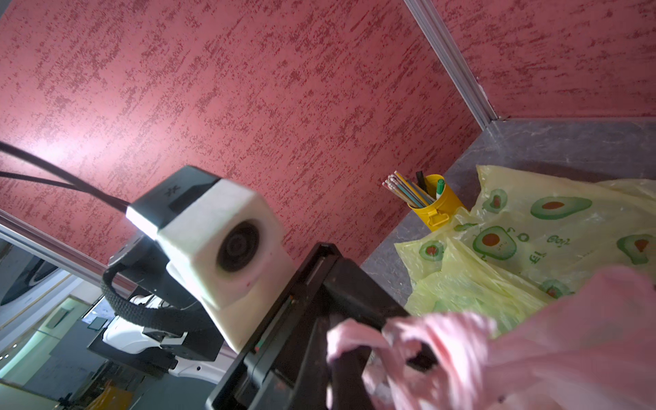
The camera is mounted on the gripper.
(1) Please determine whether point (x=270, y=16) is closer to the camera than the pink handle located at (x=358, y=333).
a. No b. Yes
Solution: a
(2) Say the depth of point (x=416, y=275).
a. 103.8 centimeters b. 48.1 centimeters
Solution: b
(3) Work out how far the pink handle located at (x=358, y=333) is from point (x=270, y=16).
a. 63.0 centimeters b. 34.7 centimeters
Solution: a
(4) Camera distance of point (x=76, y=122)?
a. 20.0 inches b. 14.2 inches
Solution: a
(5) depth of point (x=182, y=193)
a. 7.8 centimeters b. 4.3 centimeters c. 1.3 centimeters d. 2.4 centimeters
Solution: a
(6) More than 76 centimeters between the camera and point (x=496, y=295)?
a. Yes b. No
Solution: b
